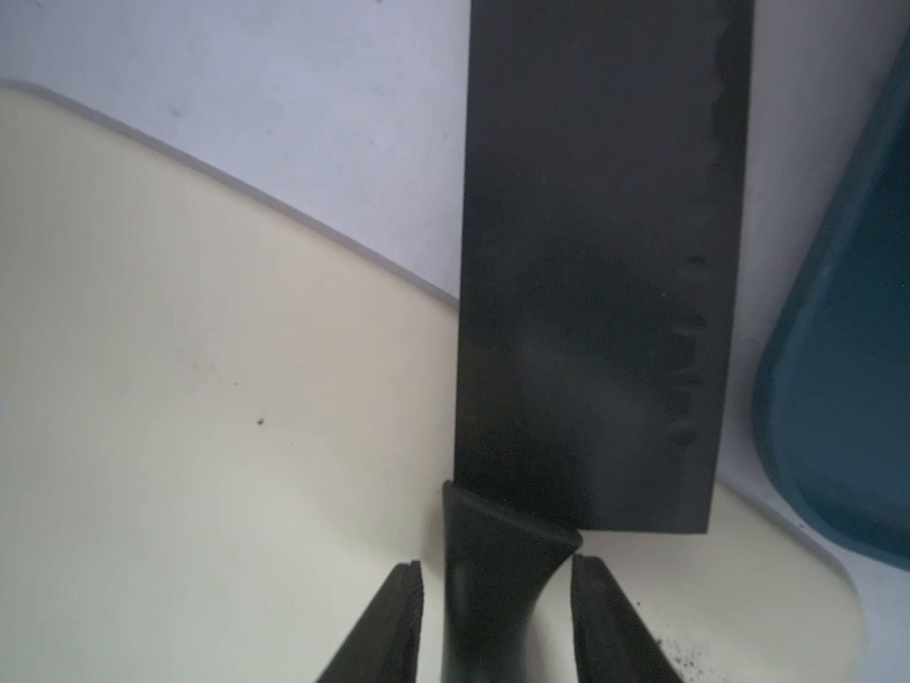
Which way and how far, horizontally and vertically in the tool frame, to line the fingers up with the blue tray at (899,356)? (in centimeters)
right by 11.2 / up by 4.2

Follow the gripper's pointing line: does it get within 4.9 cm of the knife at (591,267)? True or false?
false

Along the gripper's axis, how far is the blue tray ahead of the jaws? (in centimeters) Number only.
2.6

